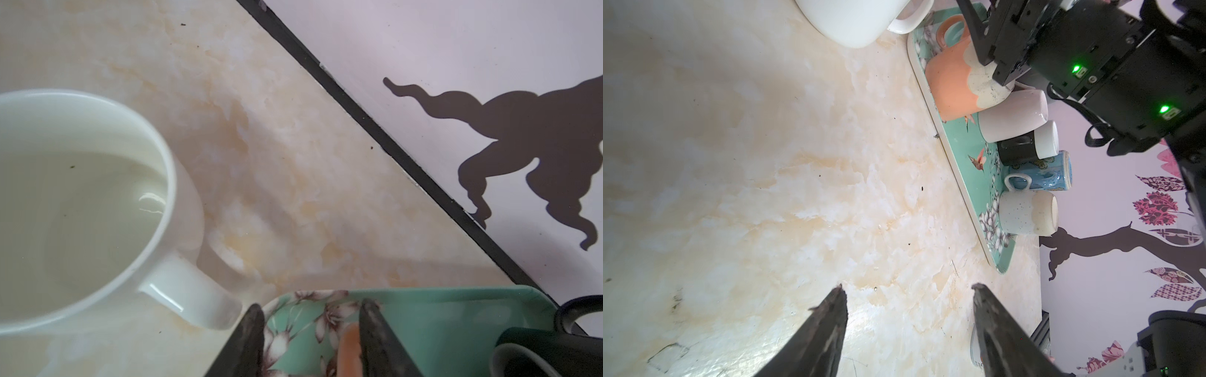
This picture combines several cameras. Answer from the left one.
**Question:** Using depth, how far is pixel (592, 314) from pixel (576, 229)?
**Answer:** roughly 11.3 centimetres

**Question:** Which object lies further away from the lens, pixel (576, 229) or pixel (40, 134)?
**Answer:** pixel (576, 229)

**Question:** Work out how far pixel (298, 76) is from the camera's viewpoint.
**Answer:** roughly 25.2 centimetres

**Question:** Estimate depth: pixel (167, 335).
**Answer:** roughly 15.9 centimetres

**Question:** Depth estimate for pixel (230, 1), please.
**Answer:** roughly 25.5 centimetres

